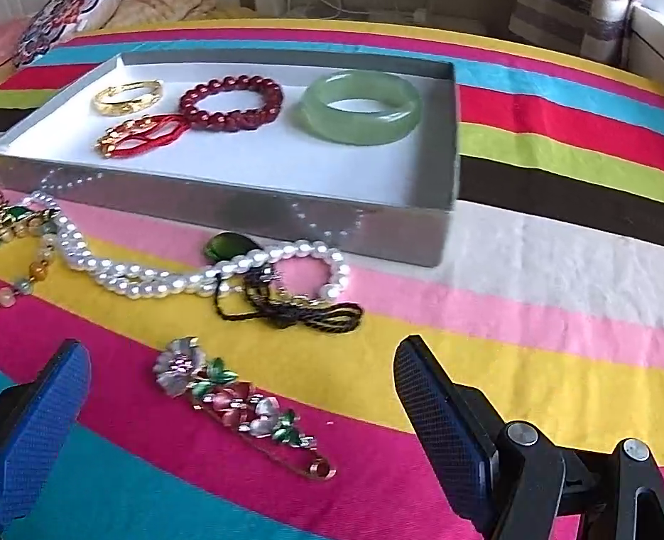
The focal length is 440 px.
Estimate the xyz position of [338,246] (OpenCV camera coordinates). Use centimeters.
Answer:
(0.3, -1.0, 19.9)

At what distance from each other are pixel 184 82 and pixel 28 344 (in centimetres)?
25.8

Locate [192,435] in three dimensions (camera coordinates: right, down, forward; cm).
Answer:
(-4.7, 6.0, 14.3)

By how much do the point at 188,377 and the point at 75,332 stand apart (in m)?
0.07

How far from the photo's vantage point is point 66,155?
0.26m

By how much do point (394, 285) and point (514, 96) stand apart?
0.750ft

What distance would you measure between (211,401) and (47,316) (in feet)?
0.32

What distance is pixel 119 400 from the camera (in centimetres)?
15.0

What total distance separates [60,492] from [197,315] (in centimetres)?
9.3

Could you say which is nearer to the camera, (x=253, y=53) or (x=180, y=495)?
(x=180, y=495)

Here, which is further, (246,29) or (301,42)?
(246,29)

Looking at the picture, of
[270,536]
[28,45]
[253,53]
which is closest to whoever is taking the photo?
[270,536]

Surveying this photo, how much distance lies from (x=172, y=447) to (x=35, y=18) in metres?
1.23

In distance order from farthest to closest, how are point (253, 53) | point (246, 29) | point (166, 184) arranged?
point (246, 29) > point (253, 53) > point (166, 184)

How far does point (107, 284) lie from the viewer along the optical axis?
0.18 m

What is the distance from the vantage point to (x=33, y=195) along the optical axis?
0.751 feet

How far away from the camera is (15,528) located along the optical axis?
0.353 ft

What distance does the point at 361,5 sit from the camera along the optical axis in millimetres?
980

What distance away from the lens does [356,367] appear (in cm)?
16.3

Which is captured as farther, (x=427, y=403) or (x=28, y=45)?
(x=28, y=45)

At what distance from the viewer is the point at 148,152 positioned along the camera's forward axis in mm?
260

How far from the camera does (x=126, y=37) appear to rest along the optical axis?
46.4cm

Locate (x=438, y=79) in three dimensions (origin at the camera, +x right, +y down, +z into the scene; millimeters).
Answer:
(81, -133, 288)
